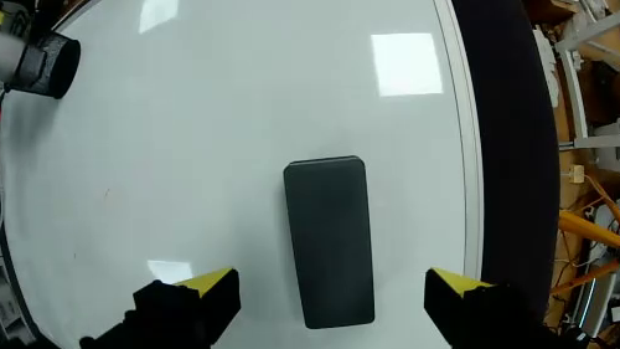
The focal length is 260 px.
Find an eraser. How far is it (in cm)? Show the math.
Position in the image: (330, 241)
Edges: (292, 246), (369, 239)
Span in pixels = √((369 - 292)² + (246 - 239)²) = 77 px
Real span ≈ 4.6 cm
Distance from the camera = focal length × real span / span in pixels = 260 × 4.6 / 77 = 15.5 cm
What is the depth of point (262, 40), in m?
0.180
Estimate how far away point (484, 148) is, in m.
0.179
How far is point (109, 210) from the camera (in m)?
0.195
